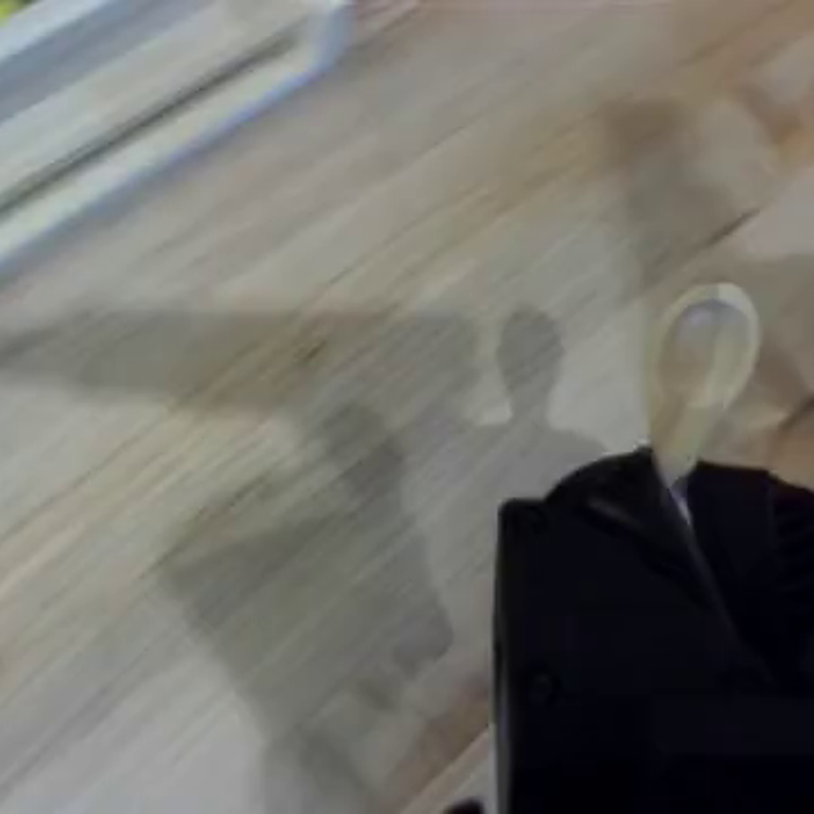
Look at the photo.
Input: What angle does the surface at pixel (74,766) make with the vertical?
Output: 90 degrees
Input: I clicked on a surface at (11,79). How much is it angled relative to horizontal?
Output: 85 degrees
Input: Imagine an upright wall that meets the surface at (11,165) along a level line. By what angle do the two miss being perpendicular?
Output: 7 degrees
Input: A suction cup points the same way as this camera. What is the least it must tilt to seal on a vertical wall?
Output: 80 degrees
